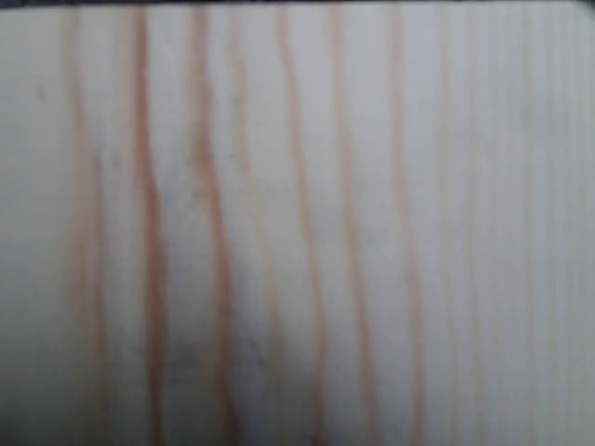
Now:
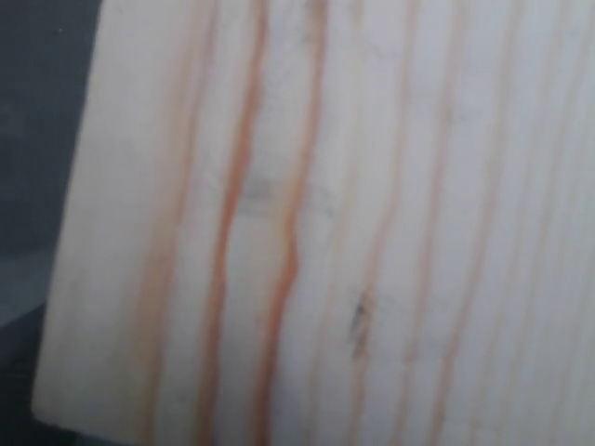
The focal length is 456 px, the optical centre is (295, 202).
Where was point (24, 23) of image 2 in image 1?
out of view
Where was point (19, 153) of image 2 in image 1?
out of view
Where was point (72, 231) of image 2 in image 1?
out of view
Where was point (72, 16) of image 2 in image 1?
out of view
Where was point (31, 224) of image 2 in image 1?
out of view
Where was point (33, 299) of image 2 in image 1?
out of view
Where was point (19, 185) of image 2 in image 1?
out of view
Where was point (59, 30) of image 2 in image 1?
out of view
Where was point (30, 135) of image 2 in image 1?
out of view
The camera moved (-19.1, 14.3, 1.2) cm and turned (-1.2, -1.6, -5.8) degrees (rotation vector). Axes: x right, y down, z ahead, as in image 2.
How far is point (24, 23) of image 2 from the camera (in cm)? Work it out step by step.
Match in image 1: out of view, so can't triangulate
Estimated depth ≈ 13.4 cm
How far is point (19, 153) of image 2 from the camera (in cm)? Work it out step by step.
Match in image 1: out of view, so can't triangulate
Estimated depth ≈ 13.7 cm
